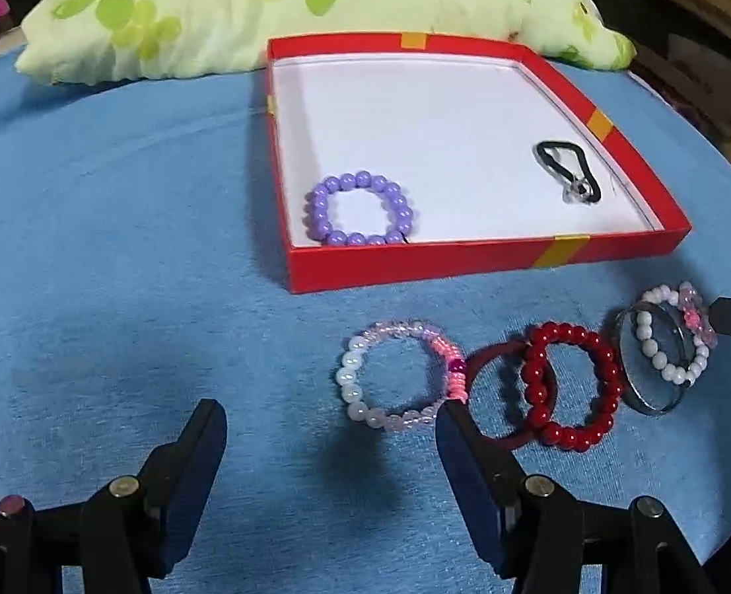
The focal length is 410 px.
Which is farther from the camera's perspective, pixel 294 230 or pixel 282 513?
pixel 294 230

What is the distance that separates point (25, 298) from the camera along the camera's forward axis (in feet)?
0.545

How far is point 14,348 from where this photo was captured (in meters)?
0.149

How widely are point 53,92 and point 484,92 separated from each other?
0.443 metres

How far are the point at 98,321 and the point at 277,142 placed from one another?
0.449 feet

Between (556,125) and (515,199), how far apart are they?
0.439 feet

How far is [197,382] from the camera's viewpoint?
155mm

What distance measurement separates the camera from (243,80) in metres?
0.314

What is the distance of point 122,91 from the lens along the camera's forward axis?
30.4 centimetres

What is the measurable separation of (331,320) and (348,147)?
0.128m

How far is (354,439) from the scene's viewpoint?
151 millimetres

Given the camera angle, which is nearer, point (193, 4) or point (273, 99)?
point (273, 99)

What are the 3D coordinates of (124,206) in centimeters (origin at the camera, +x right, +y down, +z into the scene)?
(-14.5, -5.6, 21.0)

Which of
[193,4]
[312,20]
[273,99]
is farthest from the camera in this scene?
[312,20]

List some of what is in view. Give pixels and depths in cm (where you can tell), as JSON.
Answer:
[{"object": "black hair tie", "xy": [567, 170]}, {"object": "pale pink-and-white bracelet", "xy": [397, 374]}, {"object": "dark red bangle", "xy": [494, 398]}, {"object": "red box", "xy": [420, 261], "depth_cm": 18.2}, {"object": "clear bangle", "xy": [652, 376]}, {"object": "red bead bracelet", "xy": [572, 385]}]

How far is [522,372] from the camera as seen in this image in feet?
0.532

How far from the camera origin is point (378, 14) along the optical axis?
13.30 inches

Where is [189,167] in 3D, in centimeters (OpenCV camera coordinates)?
(-11.2, -8.5, 23.4)
